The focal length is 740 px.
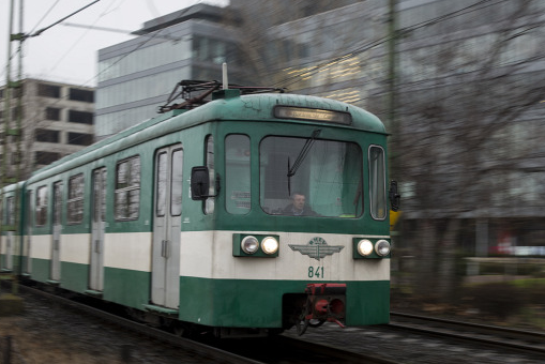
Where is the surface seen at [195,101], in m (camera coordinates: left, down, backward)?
(1.07, -1.12, -10.29)

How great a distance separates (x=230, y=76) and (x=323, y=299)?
72.5 ft

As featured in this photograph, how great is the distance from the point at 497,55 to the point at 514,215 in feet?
11.0

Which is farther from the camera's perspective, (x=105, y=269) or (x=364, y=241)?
(x=105, y=269)

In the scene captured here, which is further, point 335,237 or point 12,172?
point 12,172

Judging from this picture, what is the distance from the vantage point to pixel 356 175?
8913 mm

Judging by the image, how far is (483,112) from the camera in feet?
49.4

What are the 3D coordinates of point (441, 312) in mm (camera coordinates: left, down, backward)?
(-3435, 2641, -15101)

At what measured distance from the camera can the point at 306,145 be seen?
8623 mm

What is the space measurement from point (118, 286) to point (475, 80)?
848cm

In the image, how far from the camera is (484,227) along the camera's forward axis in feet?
53.6

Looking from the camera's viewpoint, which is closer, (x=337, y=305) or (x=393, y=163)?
(x=337, y=305)

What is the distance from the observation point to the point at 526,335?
36.3 ft

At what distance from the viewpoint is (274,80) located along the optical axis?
79.5ft

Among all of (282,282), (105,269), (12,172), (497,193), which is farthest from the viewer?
(12,172)

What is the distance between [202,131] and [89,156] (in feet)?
17.9

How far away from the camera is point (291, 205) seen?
27.6 ft

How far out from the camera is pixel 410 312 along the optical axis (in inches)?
607

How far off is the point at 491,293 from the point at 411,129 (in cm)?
401

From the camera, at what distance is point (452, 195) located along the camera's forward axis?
1575 centimetres

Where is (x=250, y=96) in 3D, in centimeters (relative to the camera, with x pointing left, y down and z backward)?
(26, -99, -867)

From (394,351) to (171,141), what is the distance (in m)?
4.00

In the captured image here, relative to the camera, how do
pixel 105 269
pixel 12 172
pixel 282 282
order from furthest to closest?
pixel 12 172, pixel 105 269, pixel 282 282
